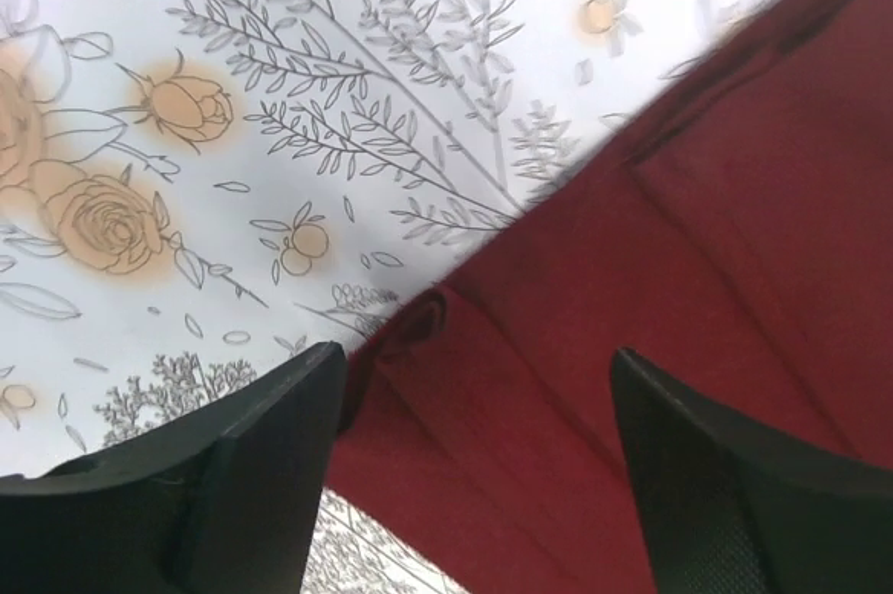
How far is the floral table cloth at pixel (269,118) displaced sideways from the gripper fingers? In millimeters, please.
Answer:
52 mm to the left
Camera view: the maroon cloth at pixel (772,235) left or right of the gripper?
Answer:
right
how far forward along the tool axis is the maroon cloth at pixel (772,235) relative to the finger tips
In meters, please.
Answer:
around 0.05 m
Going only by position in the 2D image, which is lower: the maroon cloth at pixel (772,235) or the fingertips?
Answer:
the fingertips
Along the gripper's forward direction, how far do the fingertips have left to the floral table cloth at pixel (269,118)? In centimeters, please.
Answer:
around 5 cm
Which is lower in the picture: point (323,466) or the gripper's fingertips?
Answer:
point (323,466)
